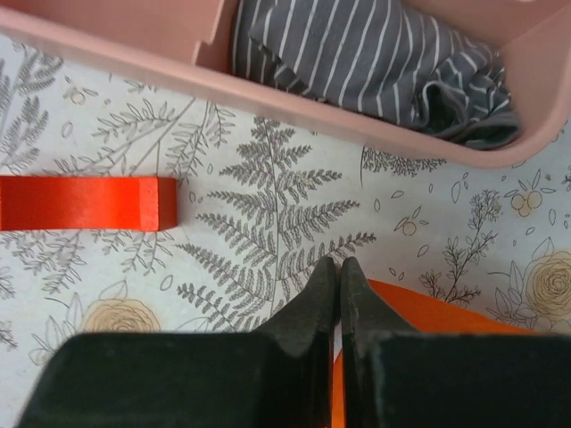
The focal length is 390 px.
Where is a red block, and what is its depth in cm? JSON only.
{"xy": [30, 202], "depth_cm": 17.5}
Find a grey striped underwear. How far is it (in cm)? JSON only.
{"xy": [364, 55], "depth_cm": 13.4}
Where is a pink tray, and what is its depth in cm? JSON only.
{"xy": [157, 40], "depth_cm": 18.4}
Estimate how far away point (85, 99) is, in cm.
18.9
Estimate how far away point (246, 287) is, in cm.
20.2
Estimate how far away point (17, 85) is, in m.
0.19
